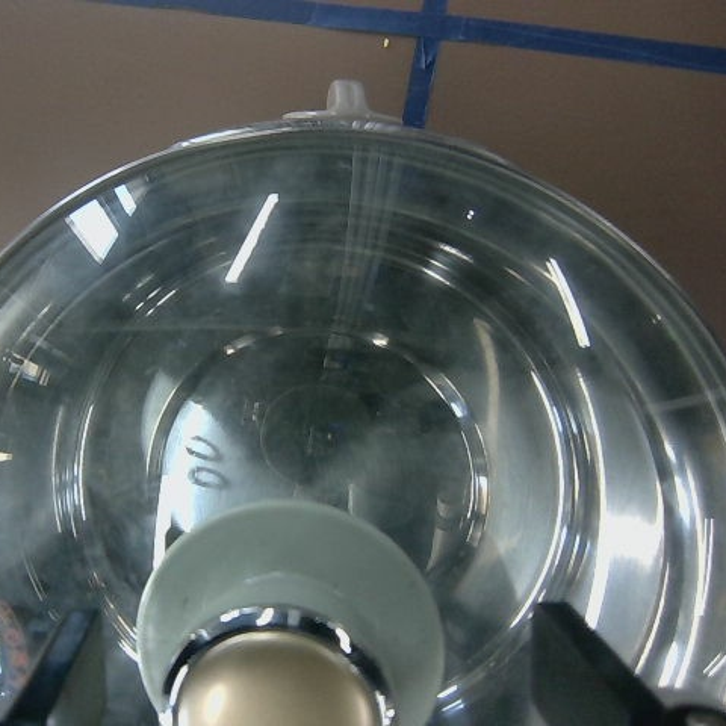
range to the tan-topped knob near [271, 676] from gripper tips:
3.3 centimetres.
